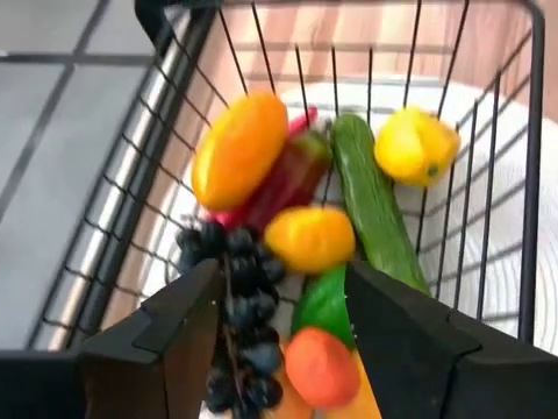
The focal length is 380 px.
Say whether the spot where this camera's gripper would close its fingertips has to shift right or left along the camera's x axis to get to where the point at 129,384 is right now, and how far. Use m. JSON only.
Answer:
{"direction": "left", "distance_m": 0.021}

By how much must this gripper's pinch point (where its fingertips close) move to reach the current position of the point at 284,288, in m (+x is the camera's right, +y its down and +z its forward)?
(0.001, 0.042, 0.186)

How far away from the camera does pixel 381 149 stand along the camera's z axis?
10.59 inches

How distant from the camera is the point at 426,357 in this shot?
0.069 metres

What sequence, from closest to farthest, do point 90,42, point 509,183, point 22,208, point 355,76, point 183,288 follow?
point 183,288 → point 509,183 → point 355,76 → point 22,208 → point 90,42

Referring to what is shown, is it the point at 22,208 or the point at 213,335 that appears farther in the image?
the point at 22,208

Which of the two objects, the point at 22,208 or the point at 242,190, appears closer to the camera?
the point at 242,190

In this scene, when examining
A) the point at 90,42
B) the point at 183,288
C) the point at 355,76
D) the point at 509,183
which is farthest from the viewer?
the point at 90,42

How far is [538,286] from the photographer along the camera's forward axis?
0.864ft

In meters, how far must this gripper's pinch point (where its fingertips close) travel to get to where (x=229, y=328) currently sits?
0.116

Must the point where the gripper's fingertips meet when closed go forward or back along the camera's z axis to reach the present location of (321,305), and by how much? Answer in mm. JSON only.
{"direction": "forward", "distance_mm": 127}

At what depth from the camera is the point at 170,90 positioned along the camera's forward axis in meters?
0.388

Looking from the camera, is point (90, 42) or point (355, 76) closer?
point (355, 76)

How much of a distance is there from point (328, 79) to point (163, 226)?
8.22 inches

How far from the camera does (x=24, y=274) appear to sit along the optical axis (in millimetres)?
1393

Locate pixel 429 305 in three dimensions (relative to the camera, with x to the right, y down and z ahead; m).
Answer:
(0.030, 0.019, 0.078)

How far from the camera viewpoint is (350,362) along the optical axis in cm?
21.1

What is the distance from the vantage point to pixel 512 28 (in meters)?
0.346

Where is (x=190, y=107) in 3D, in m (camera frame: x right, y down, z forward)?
(-0.093, -0.106, 0.389)

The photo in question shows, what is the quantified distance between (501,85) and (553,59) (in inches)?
1.80

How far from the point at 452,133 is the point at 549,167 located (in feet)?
0.314

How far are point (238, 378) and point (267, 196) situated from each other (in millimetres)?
132

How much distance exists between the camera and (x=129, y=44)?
1770 mm

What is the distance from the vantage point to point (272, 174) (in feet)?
0.945

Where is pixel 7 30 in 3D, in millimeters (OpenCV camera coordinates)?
(-1556, -1024, 2046)

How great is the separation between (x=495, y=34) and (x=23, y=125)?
1.986m

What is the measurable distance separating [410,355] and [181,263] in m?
0.188
